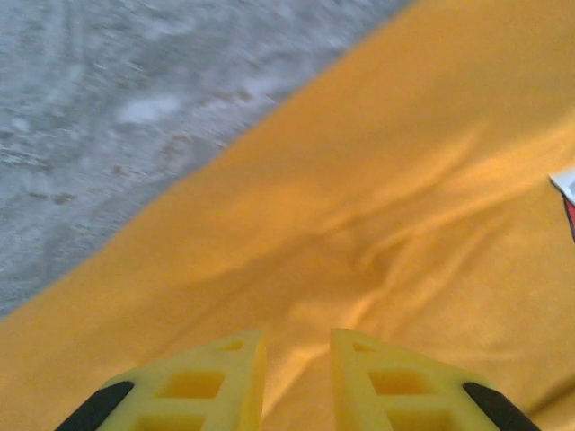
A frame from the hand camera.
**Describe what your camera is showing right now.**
A wrinkled orange cloth lies over a mottled blue-grey surface, with your two yellow gripper fingers at the bottom and a bit of something white and red at the right edge.

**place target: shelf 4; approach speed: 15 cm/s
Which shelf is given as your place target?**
Shelf 4

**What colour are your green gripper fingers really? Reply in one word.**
Yellow

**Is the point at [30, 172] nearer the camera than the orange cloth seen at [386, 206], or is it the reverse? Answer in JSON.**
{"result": "orange cloth seen at [386, 206]"}

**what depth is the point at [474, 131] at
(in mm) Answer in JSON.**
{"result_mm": 150}

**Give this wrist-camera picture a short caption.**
Orange fabric on a mottled grey surface

